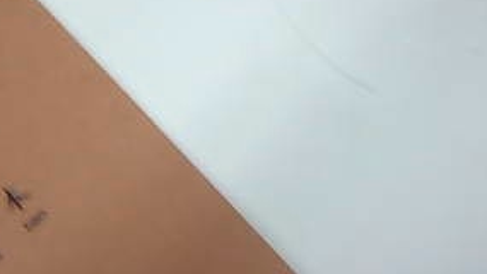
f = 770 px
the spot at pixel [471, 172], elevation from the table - 0 inches
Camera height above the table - 14 inches
